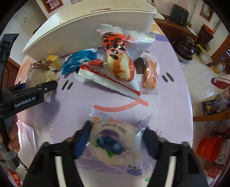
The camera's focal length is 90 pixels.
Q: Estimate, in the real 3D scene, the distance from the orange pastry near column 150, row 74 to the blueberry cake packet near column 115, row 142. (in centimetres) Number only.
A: 10.5
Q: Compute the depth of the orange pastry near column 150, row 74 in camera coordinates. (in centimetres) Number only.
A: 12.2
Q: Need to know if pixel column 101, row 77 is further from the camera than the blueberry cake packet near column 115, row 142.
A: yes
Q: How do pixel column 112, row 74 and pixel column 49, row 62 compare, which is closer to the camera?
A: pixel column 112, row 74
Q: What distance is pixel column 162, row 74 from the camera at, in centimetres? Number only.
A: 13.7
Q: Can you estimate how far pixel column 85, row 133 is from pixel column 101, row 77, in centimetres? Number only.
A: 7.5
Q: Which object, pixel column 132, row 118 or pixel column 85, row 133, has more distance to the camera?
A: pixel column 132, row 118
